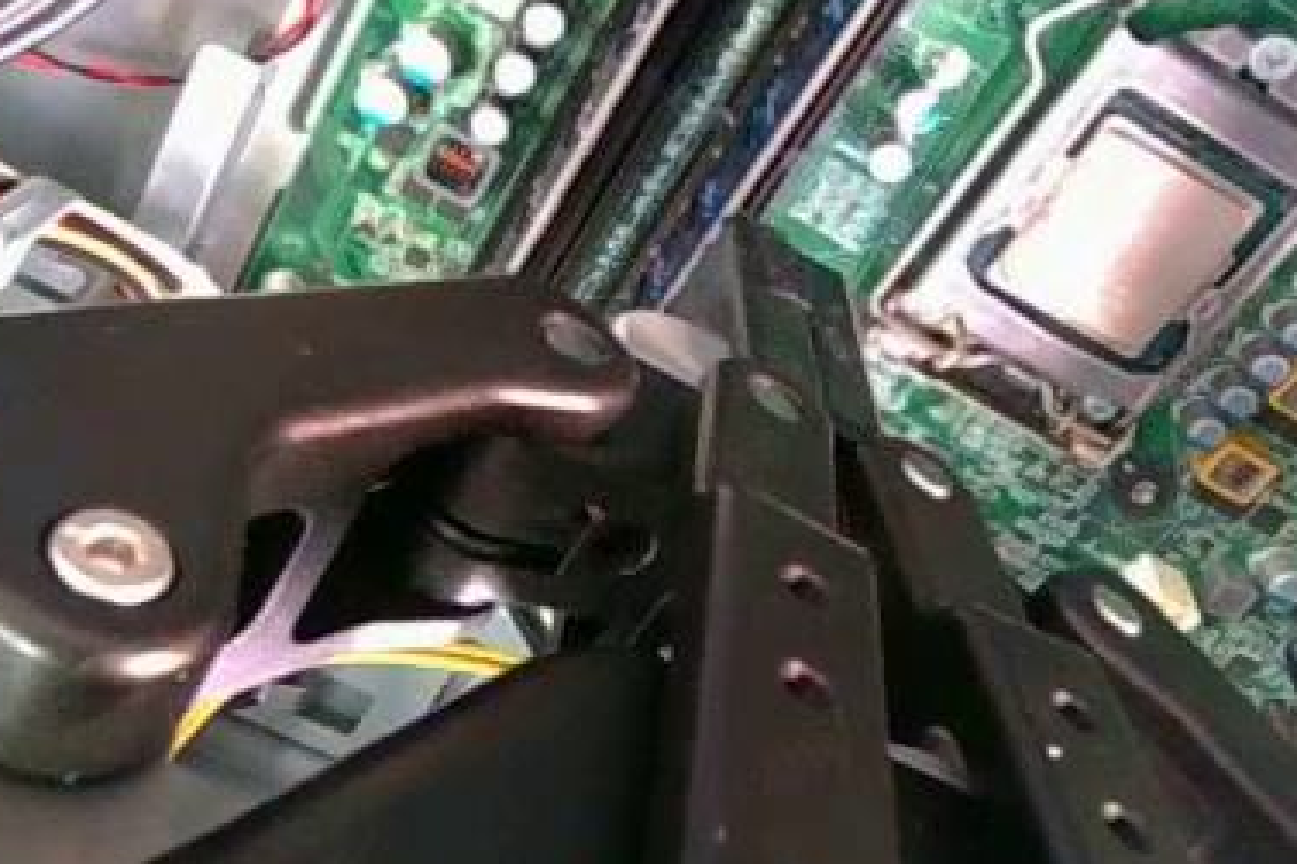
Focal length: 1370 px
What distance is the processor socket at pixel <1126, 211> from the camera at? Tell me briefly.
The distance from the camera to the processor socket at pixel <1126, 211> is 8.3 inches.
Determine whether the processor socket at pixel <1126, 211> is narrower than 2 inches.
No
